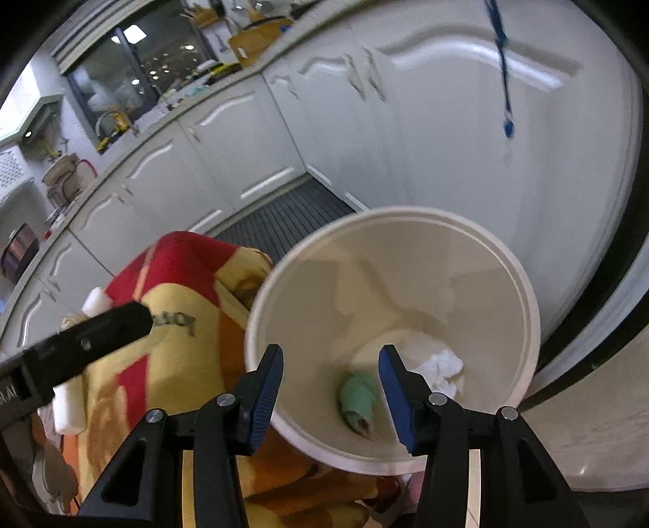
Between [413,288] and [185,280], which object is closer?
[185,280]

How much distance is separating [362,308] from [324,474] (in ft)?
0.799

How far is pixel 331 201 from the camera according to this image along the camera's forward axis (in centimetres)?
113.3

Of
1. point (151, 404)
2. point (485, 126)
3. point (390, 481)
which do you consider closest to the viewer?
point (151, 404)

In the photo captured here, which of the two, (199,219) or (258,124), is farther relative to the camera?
(199,219)

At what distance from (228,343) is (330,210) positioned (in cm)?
94.1

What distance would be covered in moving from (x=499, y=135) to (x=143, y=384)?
0.433 meters

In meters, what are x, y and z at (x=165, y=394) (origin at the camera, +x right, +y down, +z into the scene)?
(-0.120, 0.078, 0.147)

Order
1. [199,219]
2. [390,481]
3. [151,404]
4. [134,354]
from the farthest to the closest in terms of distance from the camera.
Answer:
[199,219], [390,481], [134,354], [151,404]

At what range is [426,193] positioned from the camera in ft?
1.406

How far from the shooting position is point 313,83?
53.1 centimetres

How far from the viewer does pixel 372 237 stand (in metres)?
0.305

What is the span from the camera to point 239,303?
36.5cm

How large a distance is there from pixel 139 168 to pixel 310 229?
0.963 meters

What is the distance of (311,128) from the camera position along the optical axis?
2.611 ft

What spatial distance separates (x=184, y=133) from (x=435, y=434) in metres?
1.371

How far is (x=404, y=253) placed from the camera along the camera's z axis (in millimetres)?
298

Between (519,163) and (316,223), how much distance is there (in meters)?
0.929

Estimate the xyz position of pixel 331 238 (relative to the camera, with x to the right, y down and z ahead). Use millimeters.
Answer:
(7, -61, 298)

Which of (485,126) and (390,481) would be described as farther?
(390,481)

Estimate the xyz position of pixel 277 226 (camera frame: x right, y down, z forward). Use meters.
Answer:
(-0.234, -0.300, 1.171)

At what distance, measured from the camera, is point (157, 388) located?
0.148 meters

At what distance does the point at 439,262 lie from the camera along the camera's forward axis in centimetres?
27.1
